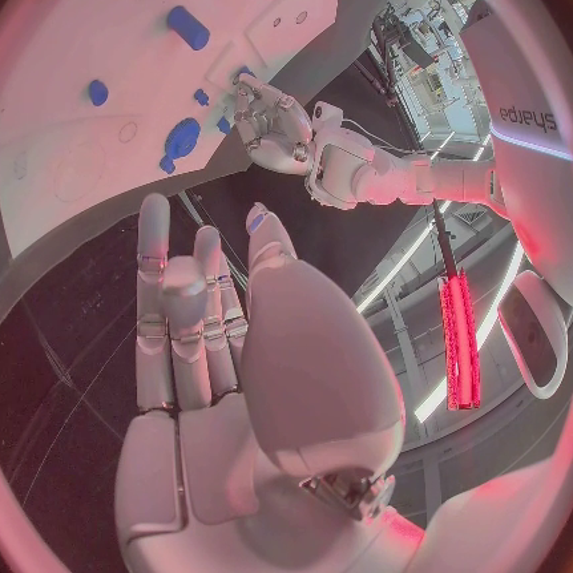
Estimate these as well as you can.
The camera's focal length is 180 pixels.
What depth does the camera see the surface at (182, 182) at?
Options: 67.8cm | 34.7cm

34.7cm

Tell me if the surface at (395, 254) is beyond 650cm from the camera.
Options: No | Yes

No

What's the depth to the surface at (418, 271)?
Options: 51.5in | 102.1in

102.1in

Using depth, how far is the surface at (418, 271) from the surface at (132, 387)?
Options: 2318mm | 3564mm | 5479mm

3564mm

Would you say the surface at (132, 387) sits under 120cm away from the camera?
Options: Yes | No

Yes

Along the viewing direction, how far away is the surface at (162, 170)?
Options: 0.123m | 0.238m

0.238m

